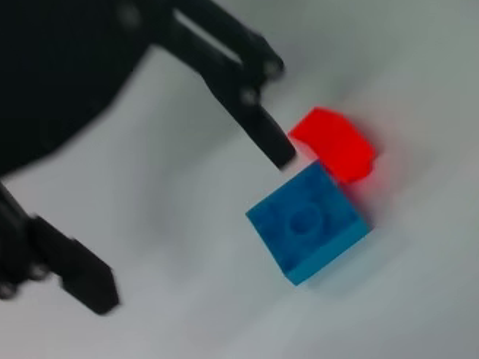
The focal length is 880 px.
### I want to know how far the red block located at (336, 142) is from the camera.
The camera is 31 cm from the red block located at (336, 142).

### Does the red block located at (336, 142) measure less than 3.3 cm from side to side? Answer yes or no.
Yes.

